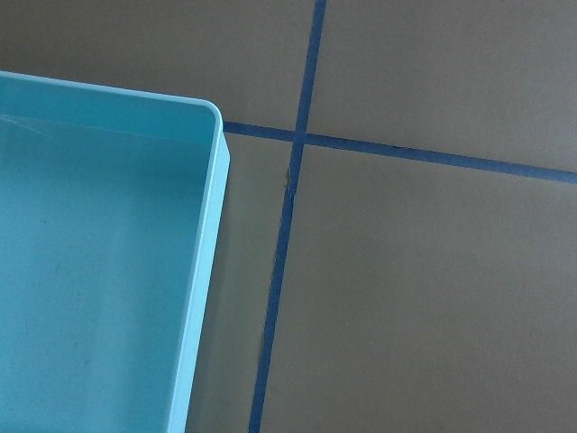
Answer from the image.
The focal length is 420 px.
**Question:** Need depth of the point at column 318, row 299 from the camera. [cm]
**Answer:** ~37.9cm

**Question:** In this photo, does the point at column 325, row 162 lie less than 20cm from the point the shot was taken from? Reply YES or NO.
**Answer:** NO

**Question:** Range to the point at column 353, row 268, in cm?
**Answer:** ~38.1cm

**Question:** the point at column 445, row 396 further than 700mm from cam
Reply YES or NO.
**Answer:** NO

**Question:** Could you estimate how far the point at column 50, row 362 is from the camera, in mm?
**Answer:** ~373mm

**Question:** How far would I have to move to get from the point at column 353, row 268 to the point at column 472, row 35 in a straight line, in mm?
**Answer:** ~248mm

